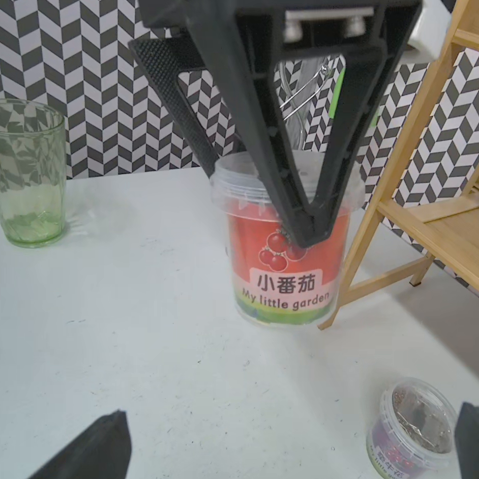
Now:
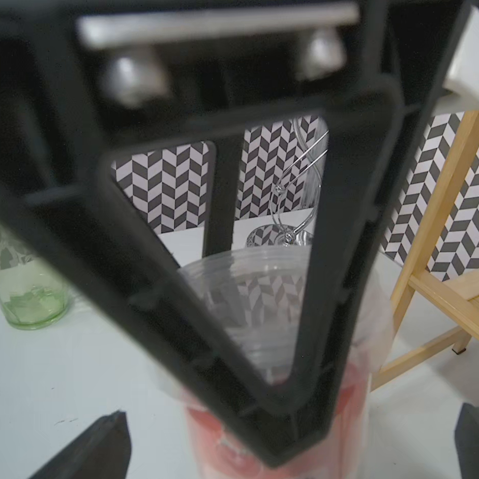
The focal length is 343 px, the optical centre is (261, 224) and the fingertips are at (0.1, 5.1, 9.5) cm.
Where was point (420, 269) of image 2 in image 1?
[387, 198]
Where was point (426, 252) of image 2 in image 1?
[392, 183]
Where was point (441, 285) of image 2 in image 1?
[403, 210]
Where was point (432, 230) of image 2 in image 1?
[399, 163]
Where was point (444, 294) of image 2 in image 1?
[405, 217]
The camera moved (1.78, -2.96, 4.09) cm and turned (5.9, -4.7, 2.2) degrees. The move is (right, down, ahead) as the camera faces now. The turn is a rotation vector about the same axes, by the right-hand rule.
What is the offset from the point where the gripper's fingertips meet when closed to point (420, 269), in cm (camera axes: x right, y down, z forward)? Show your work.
In image 1: (387, 198)
Lens distortion: small, but non-square pixels can throw off triangulation
Depth ~ 26.3 cm
Right of the camera ~ 12.2 cm
Down from the camera ~ 3.2 cm
Offset = (right, down, depth) - fingertips = (12.2, 3.2, 26.3) - (0.1, 5.1, 9.5) = (12.1, -1.9, 16.8) cm
Would closing now pinch that exact spot? no
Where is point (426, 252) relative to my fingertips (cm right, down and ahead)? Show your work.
In image 1: (392, 183)
Lens distortion: small, but non-square pixels can throw off triangulation
Depth ~ 26.2 cm
Right of the camera = (x - centre x) * depth / focal length = (426 - 261) * 26.2 / 343 = 12.6 cm
Down from the camera = (y - centre y) * depth / focal length = (252 - 224) * 26.2 / 343 = 2.1 cm
Offset = (right, down, depth) - fingertips = (12.6, 2.1, 26.2) - (0.1, 5.1, 9.5) = (12.5, -3.0, 16.7) cm
Would closing now pinch that exact spot? no
